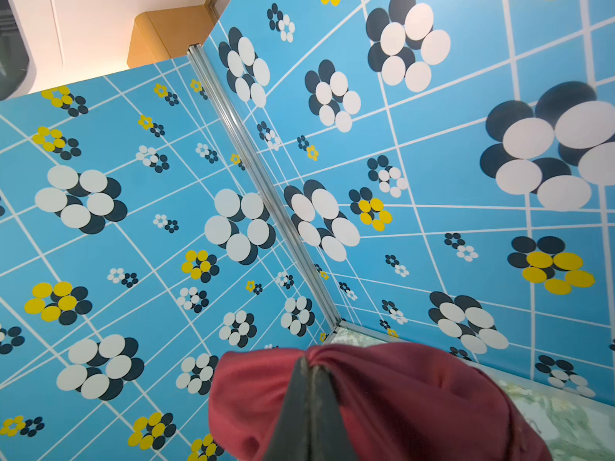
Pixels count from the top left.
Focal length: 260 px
> Which of the spot at (262,346) and the spot at (328,50) is at the greater distance from the camera? Reply in plain English.
The spot at (262,346) is the more distant one.
> Could you estimate how far the spot at (467,243) is from the camera? No need to be exact. Reply in plain English.
About 512 mm from the camera.
> How far back from the lens is the spot at (581,218)? No need to be exact. Reply in plain English.
Estimated at 377 mm.
> How far is it from the spot at (295,142) over to the spot at (96,193)? No need to be exact. Reply in plain English.
They're about 471 mm apart.
> How far from the camera would you say the spot at (96,193) is? No need to be exact. Reply in plain English.
565 mm from the camera.
> Please estimate how far the spot at (262,346) lies from the spot at (467,243). No need to be exact. Reply in plain English.
Around 642 mm.
